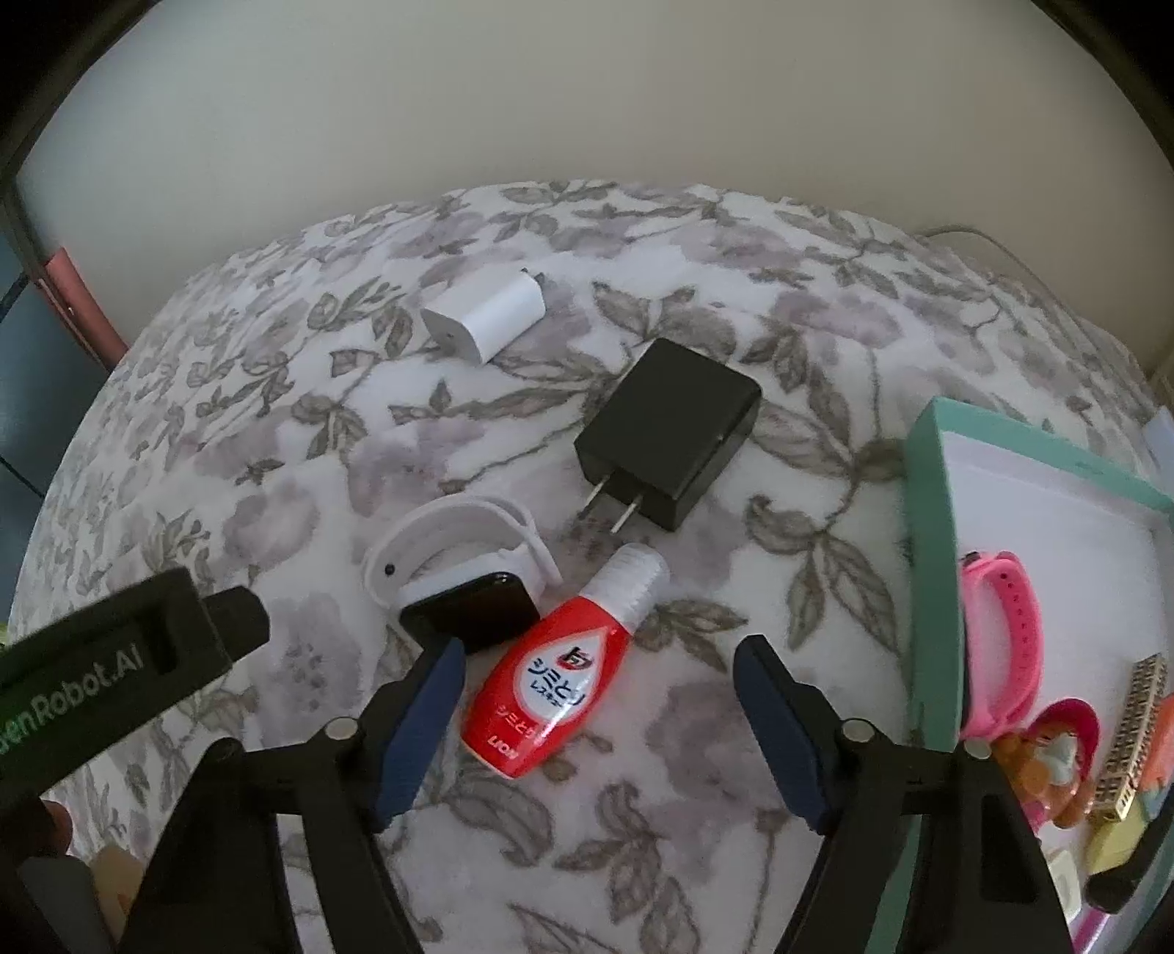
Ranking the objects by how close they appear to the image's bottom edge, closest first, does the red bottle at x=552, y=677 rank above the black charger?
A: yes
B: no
A
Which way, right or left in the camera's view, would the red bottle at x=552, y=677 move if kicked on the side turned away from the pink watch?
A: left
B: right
B
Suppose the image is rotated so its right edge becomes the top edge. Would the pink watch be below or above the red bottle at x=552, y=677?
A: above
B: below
A
